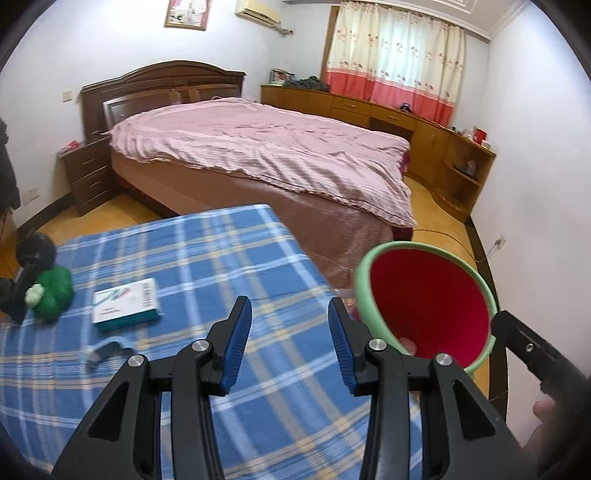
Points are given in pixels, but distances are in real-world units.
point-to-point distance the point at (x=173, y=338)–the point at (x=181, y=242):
16 cm
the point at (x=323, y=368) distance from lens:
20 cm
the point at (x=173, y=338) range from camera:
20 cm
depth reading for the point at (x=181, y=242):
32 cm
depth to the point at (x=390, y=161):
103 cm
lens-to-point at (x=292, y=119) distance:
167 cm
